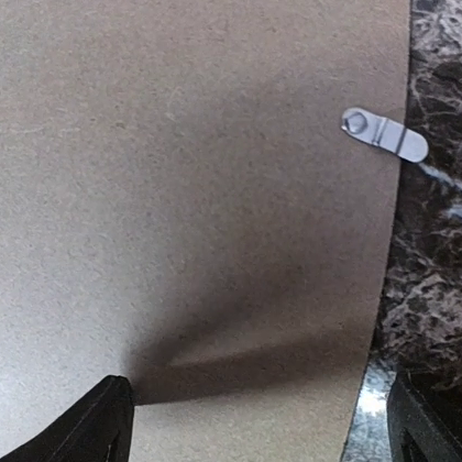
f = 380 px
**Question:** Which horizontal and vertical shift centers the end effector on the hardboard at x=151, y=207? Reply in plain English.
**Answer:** Getting the TCP in line with the hardboard at x=151, y=207 takes 0.031 m left and 0.042 m up.

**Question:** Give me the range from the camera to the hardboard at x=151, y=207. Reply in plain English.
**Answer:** The picture puts the hardboard at x=151, y=207 at a depth of 0.104 m.

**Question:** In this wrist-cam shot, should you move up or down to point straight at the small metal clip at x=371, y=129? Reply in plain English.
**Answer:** In the gripper's camera frame, the direction toward the small metal clip at x=371, y=129 is up.

